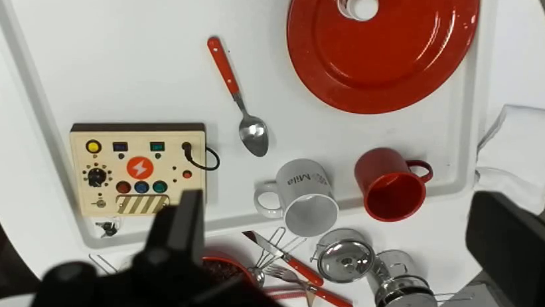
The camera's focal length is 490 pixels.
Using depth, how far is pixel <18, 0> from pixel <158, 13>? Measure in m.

0.180 metres.

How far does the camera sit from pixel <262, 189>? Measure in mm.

793 millimetres.

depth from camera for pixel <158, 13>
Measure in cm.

64.1 centimetres.

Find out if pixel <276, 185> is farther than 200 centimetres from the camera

No.

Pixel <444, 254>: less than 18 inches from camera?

No.

